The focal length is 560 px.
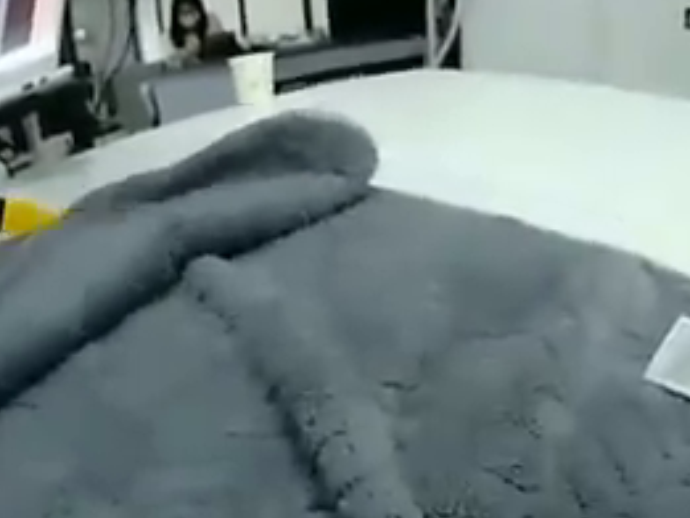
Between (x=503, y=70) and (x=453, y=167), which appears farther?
(x=503, y=70)

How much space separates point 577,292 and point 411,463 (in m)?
0.116

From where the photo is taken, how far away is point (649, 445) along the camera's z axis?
0.461 feet

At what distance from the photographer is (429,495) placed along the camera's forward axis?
0.462 ft

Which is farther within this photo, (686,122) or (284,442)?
(686,122)

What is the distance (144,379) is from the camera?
8.17 inches

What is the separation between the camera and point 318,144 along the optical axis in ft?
1.215

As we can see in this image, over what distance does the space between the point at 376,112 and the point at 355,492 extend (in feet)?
2.051

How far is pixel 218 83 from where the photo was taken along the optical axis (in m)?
2.529

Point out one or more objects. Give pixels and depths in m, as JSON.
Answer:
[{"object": "towel", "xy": [331, 379], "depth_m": 0.188}]

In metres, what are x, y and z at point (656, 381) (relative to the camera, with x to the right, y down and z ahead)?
(0.105, 0.040, 0.166)

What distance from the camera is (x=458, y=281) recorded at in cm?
24.5

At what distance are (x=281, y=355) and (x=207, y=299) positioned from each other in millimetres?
71

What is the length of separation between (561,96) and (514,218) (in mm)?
560

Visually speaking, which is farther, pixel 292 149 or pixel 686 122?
pixel 686 122

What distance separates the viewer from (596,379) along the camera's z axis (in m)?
0.172

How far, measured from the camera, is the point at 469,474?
5.74 inches

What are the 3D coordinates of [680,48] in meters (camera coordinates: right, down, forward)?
(1.453, -1.008, 2.072)
